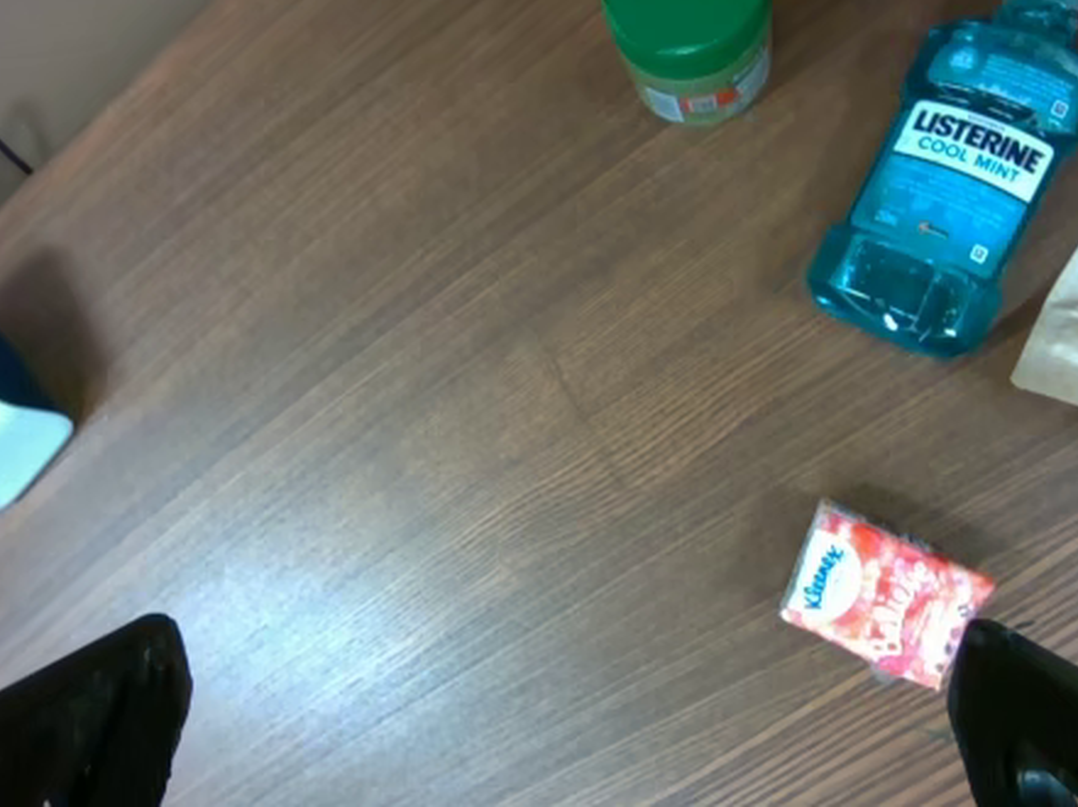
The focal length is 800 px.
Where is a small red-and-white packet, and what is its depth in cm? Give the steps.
Position in the image: (883, 597)
Edges: (855, 652), (907, 544)
Size in pixels = sqrt((907 - 855)^2 + (652 - 544)^2) = 120 px
Physical size ≈ 4.9 cm
Distance = focal length * physical size / size in pixels = 800 * 4.9 / 120 = 32.7 cm
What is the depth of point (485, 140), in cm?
42.3
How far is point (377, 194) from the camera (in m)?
0.438
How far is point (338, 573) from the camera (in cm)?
42.8
